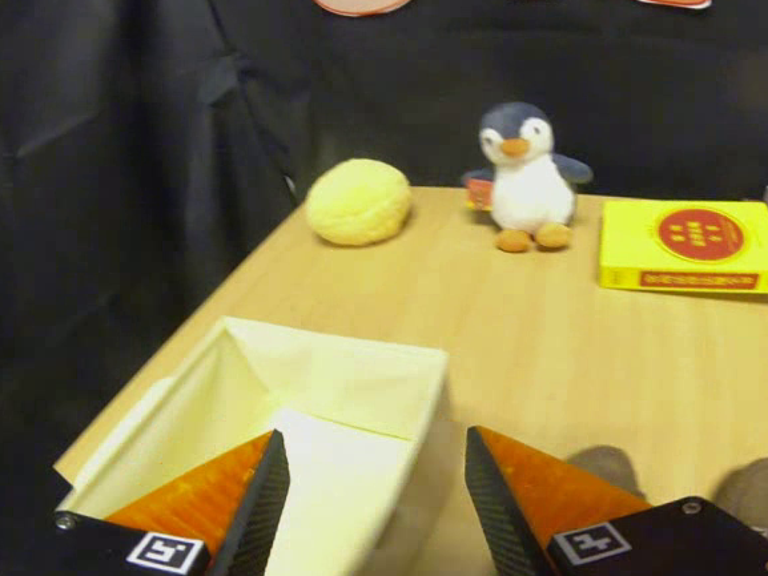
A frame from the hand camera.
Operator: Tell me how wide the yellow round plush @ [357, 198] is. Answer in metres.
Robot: The yellow round plush @ [357, 198]: about 0.162m.
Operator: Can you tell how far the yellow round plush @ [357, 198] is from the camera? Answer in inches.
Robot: Roughly 25.3in.
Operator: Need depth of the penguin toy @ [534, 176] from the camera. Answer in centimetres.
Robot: Maybe 56.5cm.
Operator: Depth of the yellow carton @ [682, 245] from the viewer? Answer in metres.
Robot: Close to 0.450m.
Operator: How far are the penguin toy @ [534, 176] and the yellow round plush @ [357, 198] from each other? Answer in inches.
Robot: They're about 10.2in apart.
